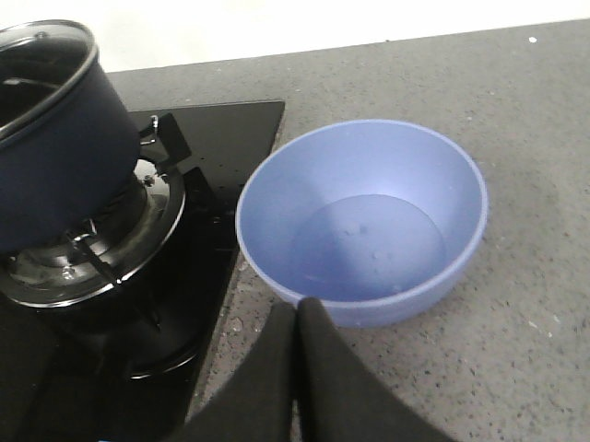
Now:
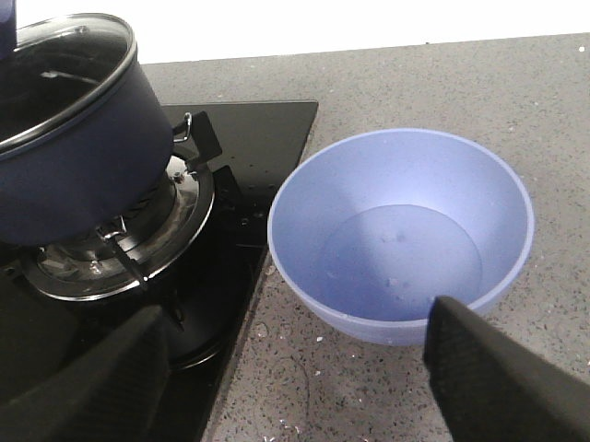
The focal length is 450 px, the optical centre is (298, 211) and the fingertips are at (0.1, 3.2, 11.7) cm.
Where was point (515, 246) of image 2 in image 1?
[472, 226]
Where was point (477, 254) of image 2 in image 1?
[440, 237]
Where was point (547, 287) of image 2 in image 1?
[508, 266]
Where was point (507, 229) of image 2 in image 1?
[465, 211]
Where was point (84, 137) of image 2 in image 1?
[47, 140]
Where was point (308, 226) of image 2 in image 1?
[277, 219]
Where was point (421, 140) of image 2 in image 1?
[381, 130]
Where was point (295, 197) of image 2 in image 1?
[262, 191]
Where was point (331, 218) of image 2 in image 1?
[300, 211]
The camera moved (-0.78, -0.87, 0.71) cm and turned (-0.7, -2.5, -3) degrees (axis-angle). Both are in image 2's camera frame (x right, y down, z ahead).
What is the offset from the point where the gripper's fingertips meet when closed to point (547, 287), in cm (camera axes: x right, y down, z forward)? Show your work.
Same point in image 1: (508, 266)
Lens distortion: small
With the camera's turn undone = (508, 266) rotated by (0.7, 2.5, 3) degrees = (529, 273)
Shift in x = 529 - 547 = -18 px
Pixels from centre = 529 - 298 = 231 px
Depth = (focal length * move right - pixels from centre * move ahead) / shift = (450 * (-0.78) - 231 * 0.71) / (-18) = (-351 - 164.01) / (-18) = -515.01 / (-18) = 28.6 cm
Right of the camera: about 15.6 cm
Down from the camera: about 4.8 cm
From the fingertips = (right, down, depth) - fingertips = (15.6, 4.8, 28.6) - (0.1, 3.2, 11.7) = (15.5, 1.6, 16.9) cm
Between the fingers? no
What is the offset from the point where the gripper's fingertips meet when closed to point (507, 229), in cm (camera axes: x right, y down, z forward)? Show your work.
Same point in image 1: (465, 211)
Lens distortion: small
With the camera's turn undone = (465, 211) rotated by (0.7, 2.5, 3) degrees = (488, 215)
Shift in x = 488 - 507 = -19 px
Pixels from centre = 488 - 298 = 190 px
Depth = (focal length * move right - pixels from centre * move ahead) / shift = (450 * (-0.78) - 190 * 0.71) / (-19) = (-351 - 134.9) / (-19) = -485.9 / (-19) = 25.6 cm
Right of the camera = (x - centre x) * depth / focal length = (507 - 298) * 25.6 / 450 = 11.9 cm
Down from the camera = (y - centre y) * depth / focal length = (229 - 211) * 25.6 / 450 = 1.0 cm
From the fingertips = (right, down, depth) - fingertips = (11.9, 1.0, 25.6) - (0.1, 3.2, 11.7) = (11.8, -2.2, 13.9) cm
Between the fingers? no
